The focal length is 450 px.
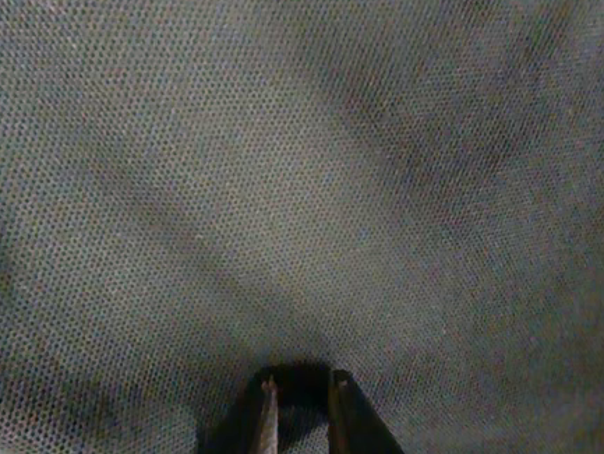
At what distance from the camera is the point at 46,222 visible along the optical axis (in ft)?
0.23

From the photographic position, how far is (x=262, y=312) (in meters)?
0.09

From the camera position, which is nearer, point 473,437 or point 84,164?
point 84,164

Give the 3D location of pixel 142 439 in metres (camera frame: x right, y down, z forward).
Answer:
(-0.030, 0.040, 0.085)

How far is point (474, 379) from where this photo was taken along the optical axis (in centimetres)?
10.5

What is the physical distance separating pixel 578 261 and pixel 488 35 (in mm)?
56

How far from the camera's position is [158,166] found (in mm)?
75

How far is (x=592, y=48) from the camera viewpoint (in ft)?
0.29

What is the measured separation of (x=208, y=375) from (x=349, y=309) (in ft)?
0.10

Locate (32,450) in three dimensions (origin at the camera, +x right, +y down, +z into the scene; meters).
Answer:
(-0.047, 0.039, 0.078)

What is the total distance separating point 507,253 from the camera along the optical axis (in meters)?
0.10

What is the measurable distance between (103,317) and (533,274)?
0.09 m

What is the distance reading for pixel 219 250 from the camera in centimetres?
8.2

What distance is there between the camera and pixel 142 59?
0.07 meters

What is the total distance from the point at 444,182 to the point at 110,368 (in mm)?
71

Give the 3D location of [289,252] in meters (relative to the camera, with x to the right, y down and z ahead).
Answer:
(-0.002, 0.005, 0.085)

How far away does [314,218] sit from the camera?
0.09 m

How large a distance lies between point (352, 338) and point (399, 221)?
0.086 feet

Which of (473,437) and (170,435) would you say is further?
(473,437)

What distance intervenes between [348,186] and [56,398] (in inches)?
2.50

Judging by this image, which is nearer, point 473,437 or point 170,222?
point 170,222
